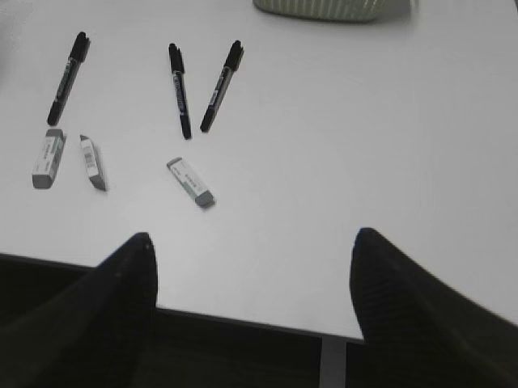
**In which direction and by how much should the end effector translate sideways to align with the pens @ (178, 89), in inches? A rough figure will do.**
3 to the left

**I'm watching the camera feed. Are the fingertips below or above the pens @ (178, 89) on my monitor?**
below

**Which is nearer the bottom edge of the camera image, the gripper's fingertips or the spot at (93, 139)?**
the gripper's fingertips

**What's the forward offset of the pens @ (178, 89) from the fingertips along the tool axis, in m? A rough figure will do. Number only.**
0.33

